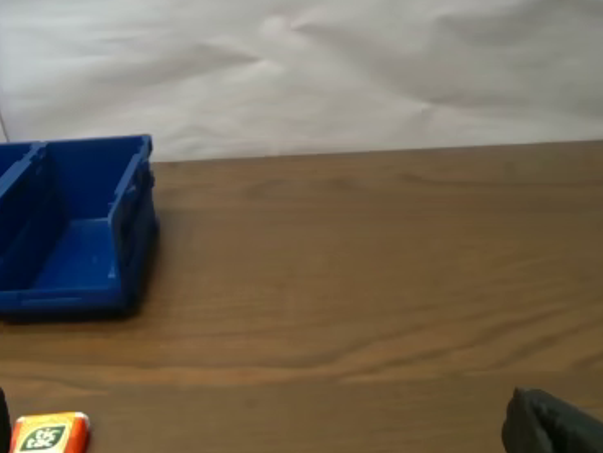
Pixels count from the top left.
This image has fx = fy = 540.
Q: Distance from the end of the fingers to the orange box at [44, 448], please. Answer in millimetres.
A: 217
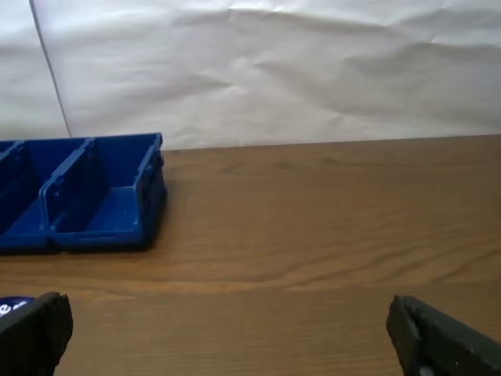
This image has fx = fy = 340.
Q: Distance from the end of the fingers to the tray at [57, 193], please. Answer in millimetres.
A: 323
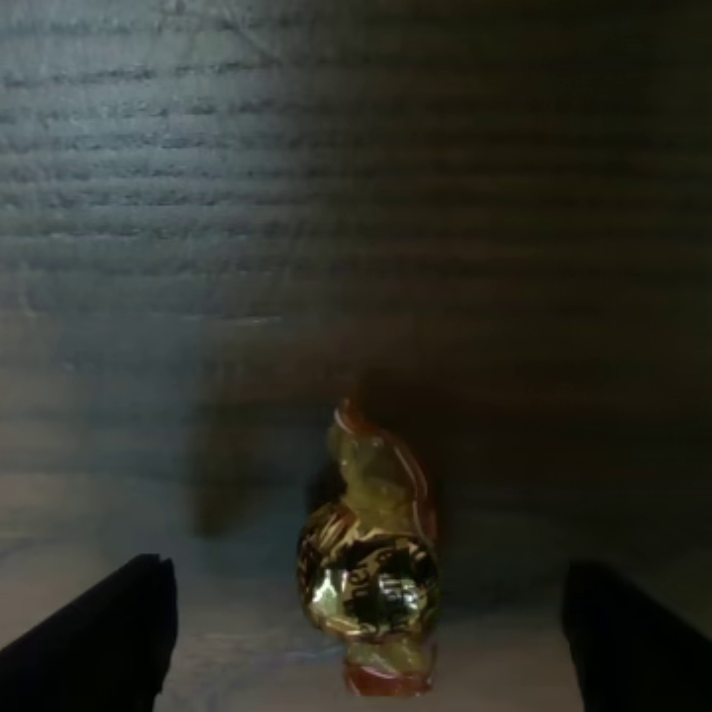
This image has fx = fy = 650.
Q: Distance from the end of the fingers to the gold-wrapped candy, please. Answer in millimetres.
A: 9
